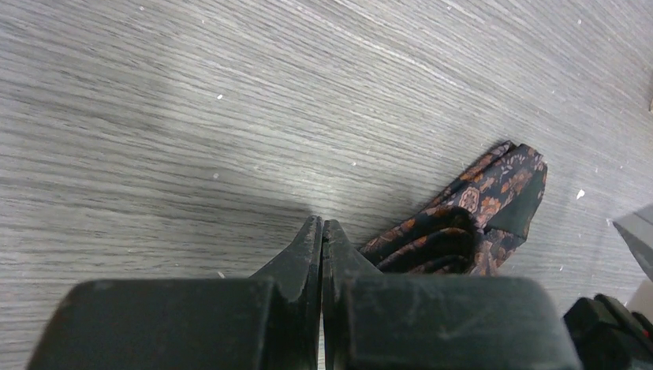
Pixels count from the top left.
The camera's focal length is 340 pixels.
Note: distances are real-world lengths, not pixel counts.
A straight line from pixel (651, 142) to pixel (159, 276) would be 43.0 centimetres long.
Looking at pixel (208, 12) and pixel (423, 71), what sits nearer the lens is pixel (208, 12).
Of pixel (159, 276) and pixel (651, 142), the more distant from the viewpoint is pixel (651, 142).
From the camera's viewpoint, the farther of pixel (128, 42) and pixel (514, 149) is pixel (514, 149).
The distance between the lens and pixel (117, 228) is 11.9 centimetres.
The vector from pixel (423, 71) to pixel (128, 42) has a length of 13.1 centimetres.
